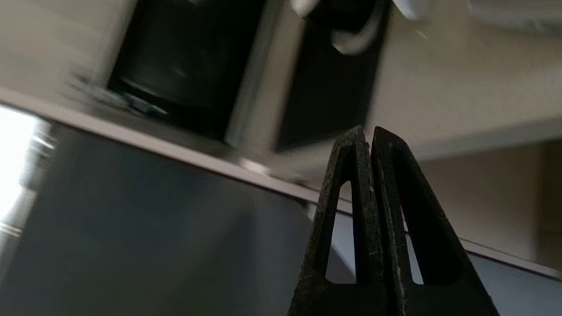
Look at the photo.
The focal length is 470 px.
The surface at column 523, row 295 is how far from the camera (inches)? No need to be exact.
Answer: About 37in
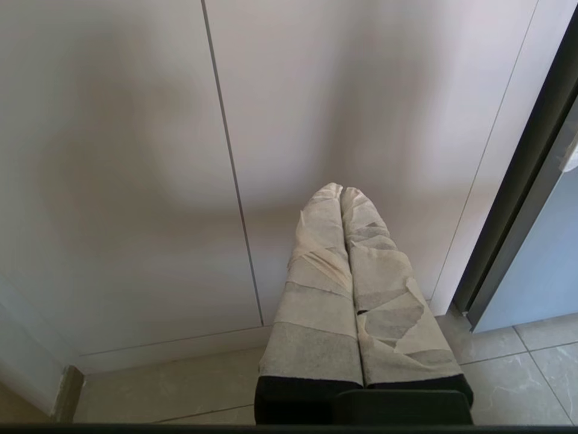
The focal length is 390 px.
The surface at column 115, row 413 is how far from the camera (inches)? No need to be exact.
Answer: About 39in
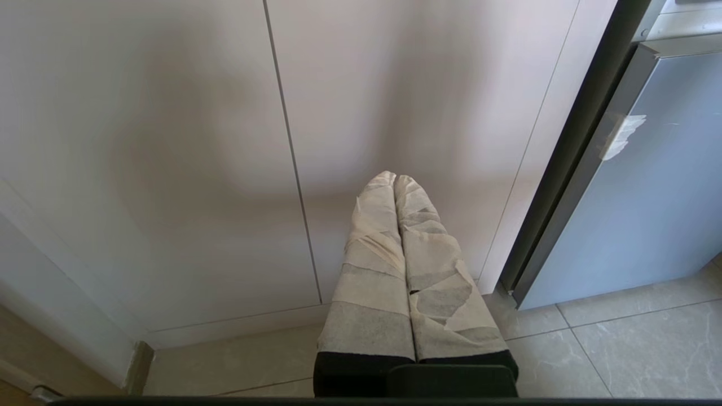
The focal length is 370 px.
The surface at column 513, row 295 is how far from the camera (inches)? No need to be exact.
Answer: About 43in
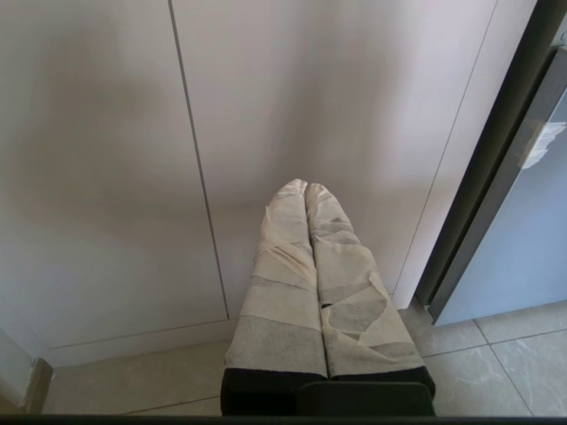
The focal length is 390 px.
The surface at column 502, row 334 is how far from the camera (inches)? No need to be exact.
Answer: About 44in
